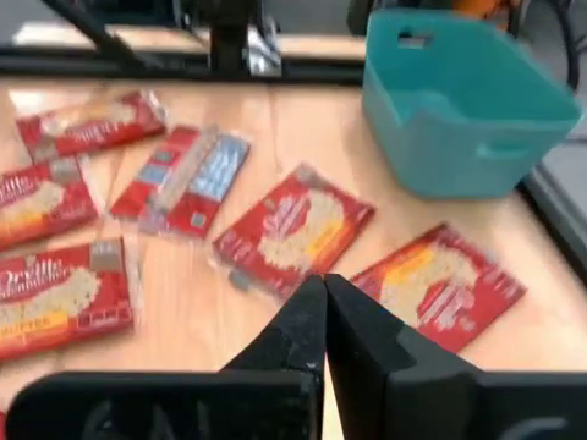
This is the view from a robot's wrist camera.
the red packet near 439,285 depth along approach from the fingertips	235 mm
gripper lateral delta to the red packet near 439,285	Right: 139 mm
